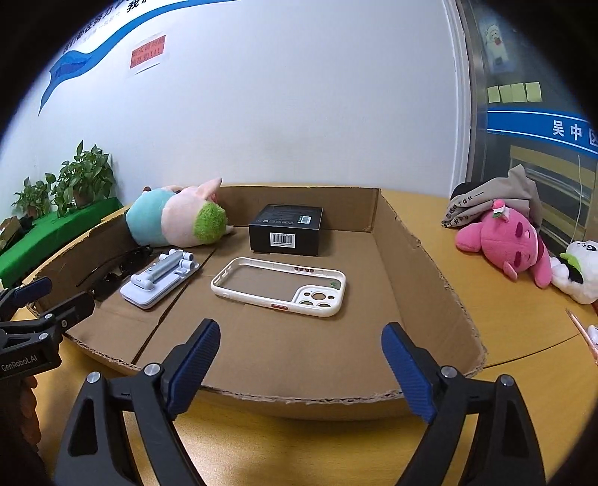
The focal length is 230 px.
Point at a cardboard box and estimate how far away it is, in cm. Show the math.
Position in the image: (281, 228)
Endpoints: (248, 227), (320, 231)
Size in the image = √((320 - 248)² + (231 - 227)²) = 72 px
Actual size ≈ 10.3 cm
Distance = focal length × actual size / size in the image = 230 × 10.3 / 72 = 32.9 cm
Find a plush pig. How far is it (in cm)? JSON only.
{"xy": [179, 217], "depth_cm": 31.0}
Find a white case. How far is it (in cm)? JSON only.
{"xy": [306, 292], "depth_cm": 26.2}
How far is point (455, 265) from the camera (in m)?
0.33
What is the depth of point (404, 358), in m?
0.08
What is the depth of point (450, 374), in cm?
6.4
